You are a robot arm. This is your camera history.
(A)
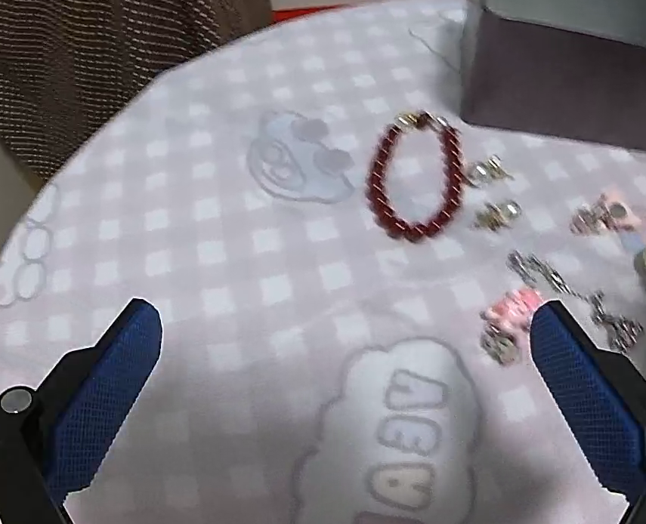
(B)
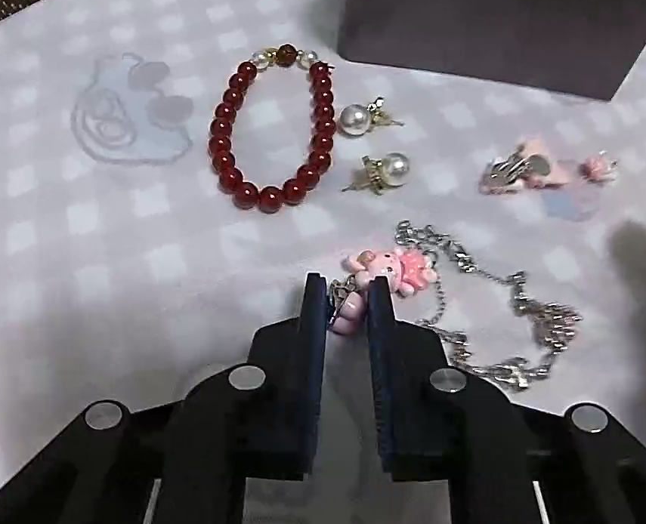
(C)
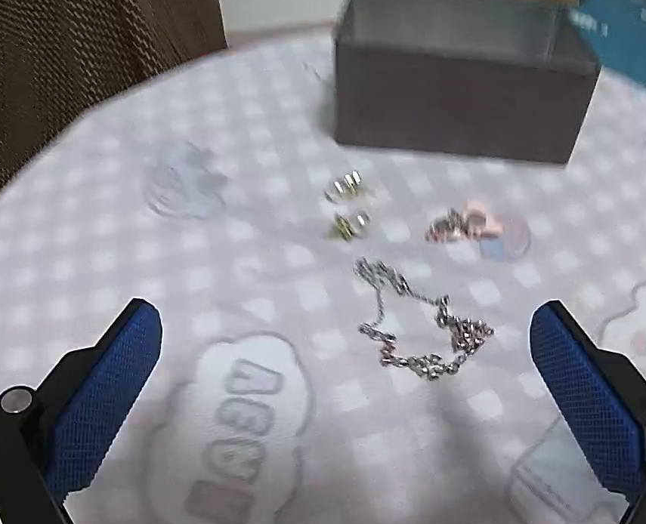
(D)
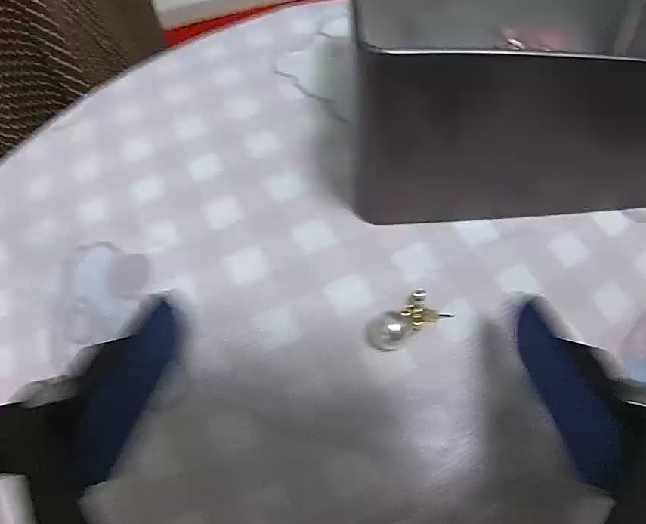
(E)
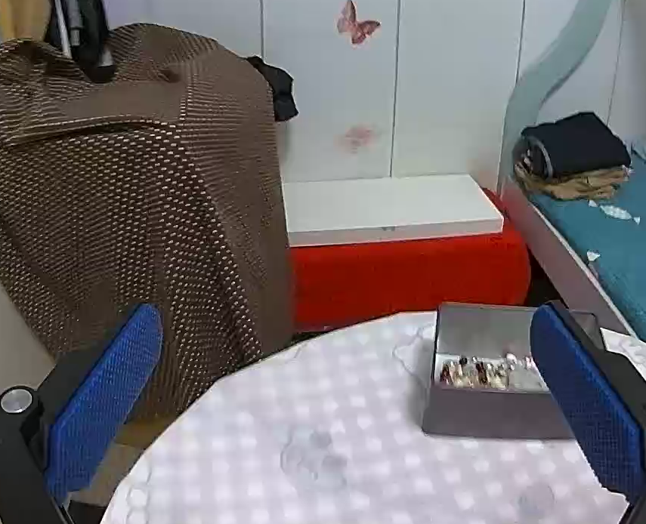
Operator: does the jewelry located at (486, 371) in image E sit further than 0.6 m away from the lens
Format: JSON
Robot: {"estimate": false}
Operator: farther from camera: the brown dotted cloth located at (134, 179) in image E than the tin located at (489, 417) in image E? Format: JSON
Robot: {"estimate": true}
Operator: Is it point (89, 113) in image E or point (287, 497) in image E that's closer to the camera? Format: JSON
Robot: {"estimate": "point (287, 497) in image E"}
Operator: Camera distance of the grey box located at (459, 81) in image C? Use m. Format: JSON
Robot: {"estimate_m": 0.212}
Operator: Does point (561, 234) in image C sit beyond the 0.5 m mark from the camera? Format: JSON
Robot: {"estimate": false}
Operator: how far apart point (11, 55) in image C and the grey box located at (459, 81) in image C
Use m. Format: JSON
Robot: {"estimate_m": 0.651}
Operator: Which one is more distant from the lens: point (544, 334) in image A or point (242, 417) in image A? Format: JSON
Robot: {"estimate": "point (242, 417) in image A"}
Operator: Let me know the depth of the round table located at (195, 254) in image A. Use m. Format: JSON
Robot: {"estimate_m": 0.194}
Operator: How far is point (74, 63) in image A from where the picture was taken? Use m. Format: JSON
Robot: {"estimate_m": 0.558}
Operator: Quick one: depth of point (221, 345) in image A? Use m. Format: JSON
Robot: {"estimate_m": 0.172}
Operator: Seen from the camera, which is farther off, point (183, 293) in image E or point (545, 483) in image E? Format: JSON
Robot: {"estimate": "point (183, 293) in image E"}
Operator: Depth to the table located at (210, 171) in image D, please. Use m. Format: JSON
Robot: {"estimate_m": 0.167}
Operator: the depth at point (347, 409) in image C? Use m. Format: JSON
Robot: {"estimate_m": 0.173}
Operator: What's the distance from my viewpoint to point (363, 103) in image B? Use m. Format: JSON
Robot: {"estimate_m": 0.172}
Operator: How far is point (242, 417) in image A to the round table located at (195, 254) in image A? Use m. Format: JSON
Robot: {"estimate_m": 0.074}
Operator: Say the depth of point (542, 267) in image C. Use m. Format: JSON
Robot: {"estimate_m": 0.205}
